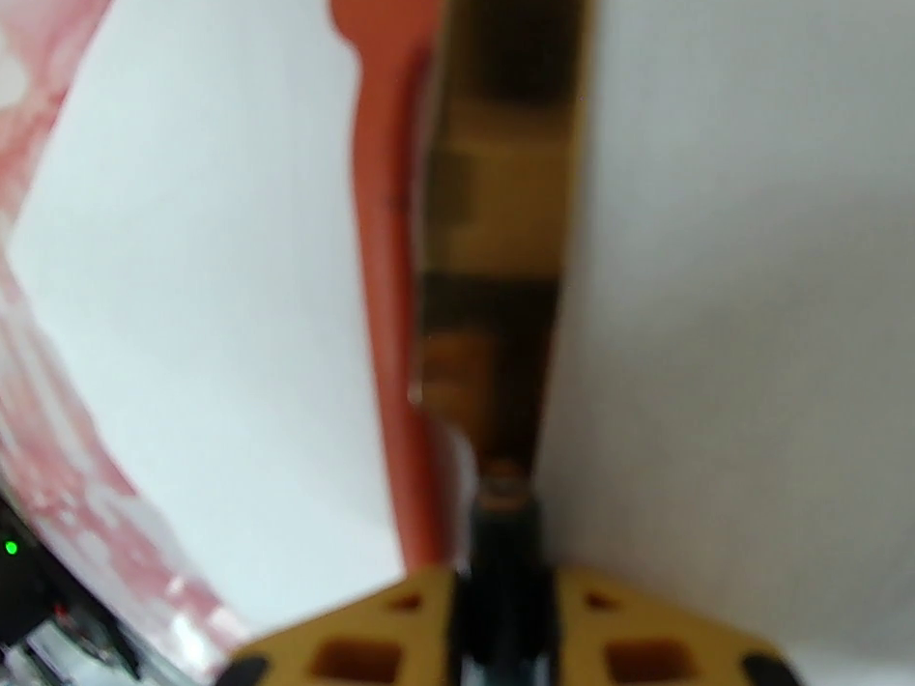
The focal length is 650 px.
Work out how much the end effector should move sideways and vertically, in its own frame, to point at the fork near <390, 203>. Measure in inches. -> 0.6 to the left / 2.3 up
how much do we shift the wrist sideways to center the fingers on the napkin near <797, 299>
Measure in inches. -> 1.1 to the right
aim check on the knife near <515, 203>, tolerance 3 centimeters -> no
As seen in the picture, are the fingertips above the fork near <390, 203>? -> no
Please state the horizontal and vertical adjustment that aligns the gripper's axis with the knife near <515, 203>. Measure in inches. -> 0.1 to the left / 2.4 up
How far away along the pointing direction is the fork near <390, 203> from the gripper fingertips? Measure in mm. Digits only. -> 15
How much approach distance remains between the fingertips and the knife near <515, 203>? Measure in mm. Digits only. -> 7
